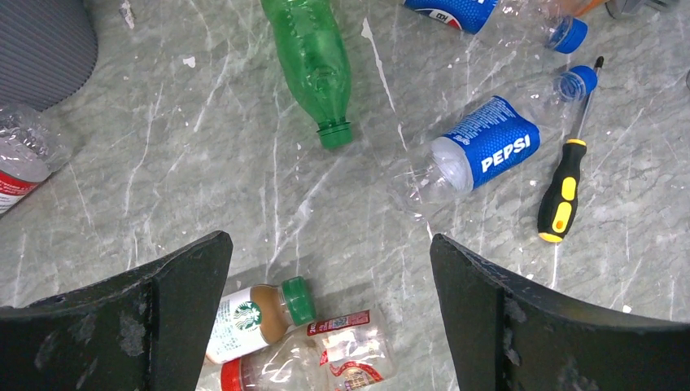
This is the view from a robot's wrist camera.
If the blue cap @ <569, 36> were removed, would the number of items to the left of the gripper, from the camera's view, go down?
No

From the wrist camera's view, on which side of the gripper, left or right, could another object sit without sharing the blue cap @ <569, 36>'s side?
Left

